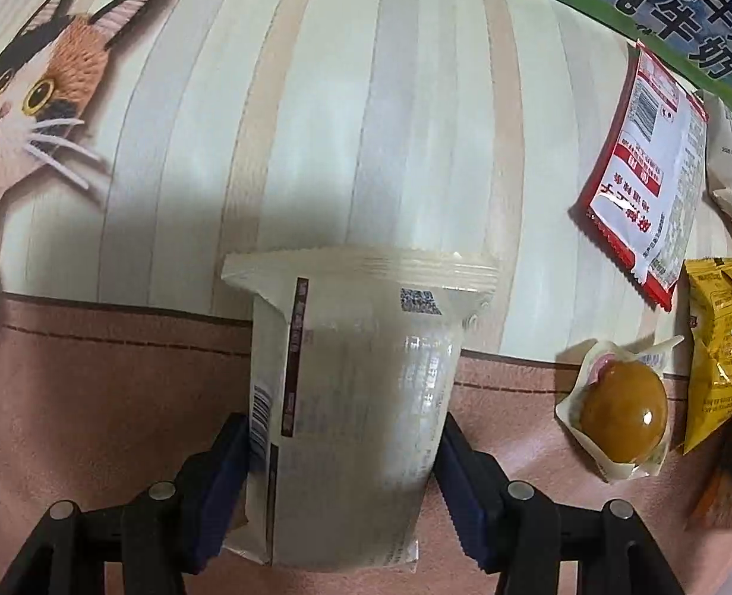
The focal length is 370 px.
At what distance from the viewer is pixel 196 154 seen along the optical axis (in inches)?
4.08

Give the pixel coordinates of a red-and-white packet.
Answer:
(643, 174)

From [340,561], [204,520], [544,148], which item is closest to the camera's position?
[204,520]

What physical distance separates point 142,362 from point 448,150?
129 millimetres

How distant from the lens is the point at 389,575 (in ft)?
0.43

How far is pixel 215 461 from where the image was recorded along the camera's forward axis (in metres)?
0.08

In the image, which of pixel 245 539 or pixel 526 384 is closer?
pixel 245 539

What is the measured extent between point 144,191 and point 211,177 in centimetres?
2.5

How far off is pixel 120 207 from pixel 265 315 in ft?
0.23

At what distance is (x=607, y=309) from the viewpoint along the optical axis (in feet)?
0.45

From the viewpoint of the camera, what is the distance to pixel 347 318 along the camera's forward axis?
8.7cm

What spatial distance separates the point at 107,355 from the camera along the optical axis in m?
0.10

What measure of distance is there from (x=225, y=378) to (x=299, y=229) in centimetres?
5.5

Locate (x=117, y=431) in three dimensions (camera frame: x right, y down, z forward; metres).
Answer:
(-0.093, 0.050, 0.107)

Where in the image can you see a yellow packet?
[721, 348]

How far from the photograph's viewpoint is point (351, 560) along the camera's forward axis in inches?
3.37

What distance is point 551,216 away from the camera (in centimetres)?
12.8

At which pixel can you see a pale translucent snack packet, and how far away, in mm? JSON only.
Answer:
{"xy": [352, 394], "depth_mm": 86}

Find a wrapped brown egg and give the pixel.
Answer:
(622, 412)

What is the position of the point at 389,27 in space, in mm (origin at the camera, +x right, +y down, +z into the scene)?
(11, -102, 109)

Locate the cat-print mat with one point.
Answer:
[37, 156]
